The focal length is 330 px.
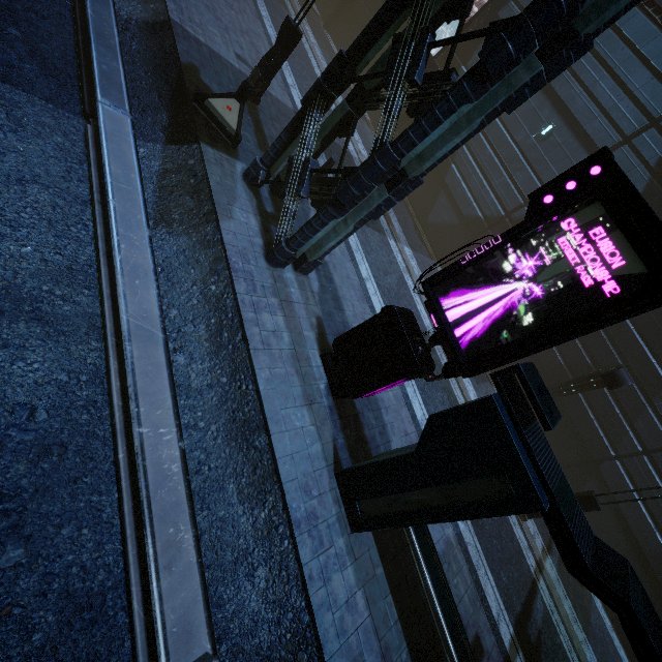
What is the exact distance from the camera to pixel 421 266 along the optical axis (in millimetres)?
16656

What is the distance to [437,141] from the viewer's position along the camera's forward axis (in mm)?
6191

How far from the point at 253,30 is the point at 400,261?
38.7 feet

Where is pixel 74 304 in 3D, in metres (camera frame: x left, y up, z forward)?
(4.31, 0.44, 5.57)

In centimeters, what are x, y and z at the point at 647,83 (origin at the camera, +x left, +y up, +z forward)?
(-1314, 1030, 1377)

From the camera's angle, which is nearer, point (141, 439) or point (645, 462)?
point (141, 439)

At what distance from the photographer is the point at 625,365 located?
45.7 ft

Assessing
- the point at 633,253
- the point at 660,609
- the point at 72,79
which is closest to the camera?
the point at 633,253

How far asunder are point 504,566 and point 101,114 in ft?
49.9

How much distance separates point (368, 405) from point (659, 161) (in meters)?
15.9

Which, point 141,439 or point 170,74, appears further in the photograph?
point 170,74

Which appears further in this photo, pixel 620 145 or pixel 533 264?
pixel 620 145

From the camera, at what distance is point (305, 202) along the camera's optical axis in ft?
35.3

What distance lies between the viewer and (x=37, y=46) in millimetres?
7312

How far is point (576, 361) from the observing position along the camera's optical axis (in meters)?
14.8

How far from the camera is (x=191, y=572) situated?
4.47 meters

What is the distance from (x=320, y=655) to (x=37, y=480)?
4702mm

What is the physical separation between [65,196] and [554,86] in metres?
20.6

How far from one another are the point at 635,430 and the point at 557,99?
1552cm

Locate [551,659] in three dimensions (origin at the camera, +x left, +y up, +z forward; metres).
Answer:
(-6.19, -9.21, 9.28)

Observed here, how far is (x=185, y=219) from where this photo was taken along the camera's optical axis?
7.55 metres

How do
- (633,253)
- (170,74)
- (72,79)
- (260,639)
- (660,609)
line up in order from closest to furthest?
(633,253)
(260,639)
(72,79)
(170,74)
(660,609)

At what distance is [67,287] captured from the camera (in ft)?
18.4
